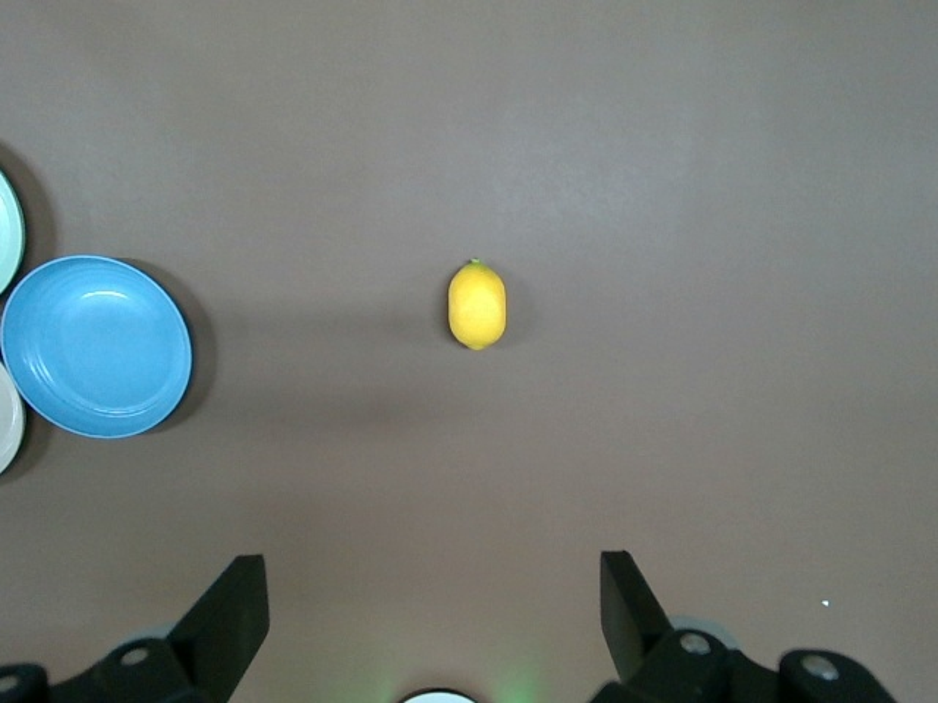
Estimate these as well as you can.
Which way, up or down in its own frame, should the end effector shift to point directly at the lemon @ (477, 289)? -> It's up.
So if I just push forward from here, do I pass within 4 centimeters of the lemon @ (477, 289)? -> no
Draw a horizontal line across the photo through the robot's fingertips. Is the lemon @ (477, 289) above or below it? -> The lemon @ (477, 289) appears above the robot's fingertips in the photo.
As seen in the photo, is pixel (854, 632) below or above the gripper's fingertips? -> Pixel (854, 632) appears below the gripper's fingertips in the photo.
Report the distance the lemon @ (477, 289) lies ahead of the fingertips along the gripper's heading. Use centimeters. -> 40.0 centimeters from the fingertips.
